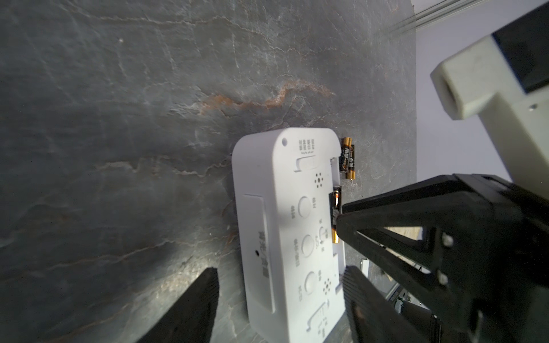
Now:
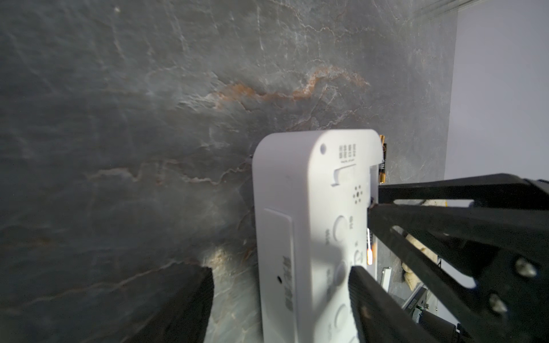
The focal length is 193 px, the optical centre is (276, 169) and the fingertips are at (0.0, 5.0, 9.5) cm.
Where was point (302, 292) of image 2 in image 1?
[274, 258]
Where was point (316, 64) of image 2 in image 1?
[286, 78]
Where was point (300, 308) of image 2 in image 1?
[274, 273]
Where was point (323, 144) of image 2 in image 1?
[284, 138]
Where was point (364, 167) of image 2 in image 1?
[324, 158]
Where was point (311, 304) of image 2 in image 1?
[282, 267]
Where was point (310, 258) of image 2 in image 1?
[279, 228]
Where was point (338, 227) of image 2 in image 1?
[302, 205]
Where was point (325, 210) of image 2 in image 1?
[290, 191]
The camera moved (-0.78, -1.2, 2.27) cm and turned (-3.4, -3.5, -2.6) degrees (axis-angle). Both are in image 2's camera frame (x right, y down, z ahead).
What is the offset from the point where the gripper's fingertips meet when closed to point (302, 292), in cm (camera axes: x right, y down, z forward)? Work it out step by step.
Match in image 1: (274, 258)
Lens distortion: small
With the camera's turn undone = (274, 258) rotated by (3.4, 3.5, 2.6) degrees = (282, 245)
Shift in y = 245 - 292 = -47 px
Pixels from centre = 245 - 169 = 76 px
Depth = (focal length · move down - pixels from centre · move ahead) / shift = (193 · (-1.2) - 76 · 2.27) / (-47) = (-231.6 - 172.52) / (-47) = -404.12 / (-47) = 8.6 cm
Right of the camera ≈ 1.2 cm
Down from the camera ≈ 5.1 cm
Offset = (right, down, depth) - fingertips = (1.2, 5.1, 8.6) - (0.0, 5.0, 9.5) = (1.2, 0.1, -0.9) cm
Between the fingers? yes
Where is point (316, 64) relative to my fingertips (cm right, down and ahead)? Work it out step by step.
Match in image 1: (286, 78)
Lens distortion: small, but non-square pixels can throw off triangulation
Depth by eye ≈ 14.6 cm
Right of the camera ≈ 3.1 cm
Down from the camera ≈ -7.4 cm
Offset = (right, down, depth) - fingertips = (3.1, -7.4, 14.6) - (0.0, 5.0, 9.5) = (3.1, -12.4, 5.1) cm
Between the fingers? no
